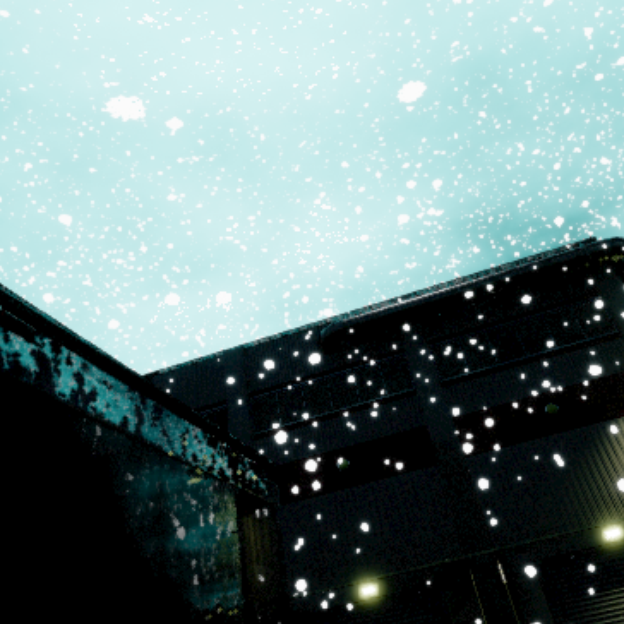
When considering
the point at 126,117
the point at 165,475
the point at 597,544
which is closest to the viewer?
the point at 165,475

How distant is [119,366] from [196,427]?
0.66 m

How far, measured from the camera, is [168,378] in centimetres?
2627

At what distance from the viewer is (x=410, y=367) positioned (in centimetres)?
2271

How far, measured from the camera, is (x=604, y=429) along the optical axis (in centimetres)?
1983

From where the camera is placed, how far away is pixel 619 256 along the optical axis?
21221 millimetres

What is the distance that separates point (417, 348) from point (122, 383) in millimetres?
21577

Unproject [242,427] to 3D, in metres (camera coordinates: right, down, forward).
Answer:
(-2.91, 4.70, 23.79)

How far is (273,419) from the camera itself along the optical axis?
78.4 feet

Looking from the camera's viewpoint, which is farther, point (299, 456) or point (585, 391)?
point (299, 456)

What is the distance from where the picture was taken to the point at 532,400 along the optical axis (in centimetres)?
2096

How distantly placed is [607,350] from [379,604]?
1216 cm

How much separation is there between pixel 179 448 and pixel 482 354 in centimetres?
2154

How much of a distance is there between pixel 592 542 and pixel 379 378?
898 centimetres

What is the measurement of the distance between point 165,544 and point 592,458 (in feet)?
68.1

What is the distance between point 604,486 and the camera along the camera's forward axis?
19.1 m

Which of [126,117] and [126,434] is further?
[126,117]

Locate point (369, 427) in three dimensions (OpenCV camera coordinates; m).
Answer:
(2.24, 4.43, 22.38)

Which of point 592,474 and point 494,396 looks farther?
point 494,396

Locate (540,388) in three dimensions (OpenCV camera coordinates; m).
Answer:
(8.54, 2.75, 21.04)

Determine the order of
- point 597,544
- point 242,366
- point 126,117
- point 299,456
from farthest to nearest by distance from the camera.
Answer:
1. point 242,366
2. point 299,456
3. point 597,544
4. point 126,117

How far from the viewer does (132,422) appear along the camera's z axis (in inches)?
74.7

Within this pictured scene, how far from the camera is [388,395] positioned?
22702 millimetres
